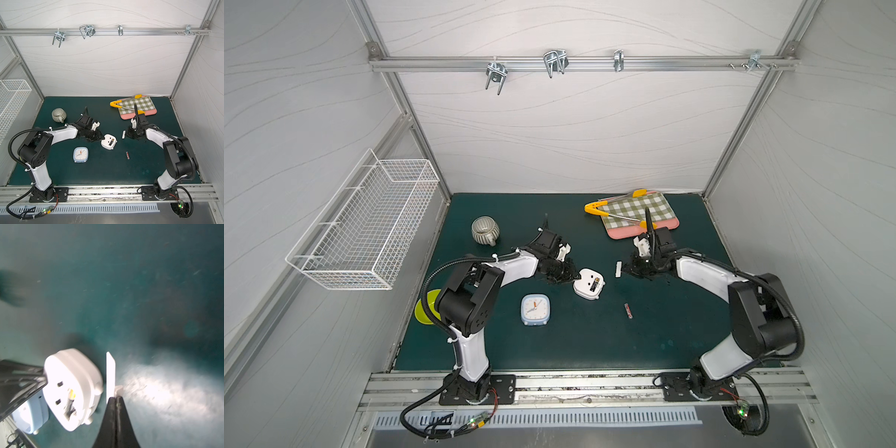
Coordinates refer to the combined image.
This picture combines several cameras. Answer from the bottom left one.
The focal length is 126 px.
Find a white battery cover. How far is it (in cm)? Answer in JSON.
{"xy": [110, 375], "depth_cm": 11.3}
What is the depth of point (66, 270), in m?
0.20
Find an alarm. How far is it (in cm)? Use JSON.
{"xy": [72, 386], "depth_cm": 16.1}
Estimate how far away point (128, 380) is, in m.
0.16
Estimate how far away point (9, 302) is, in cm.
36.0
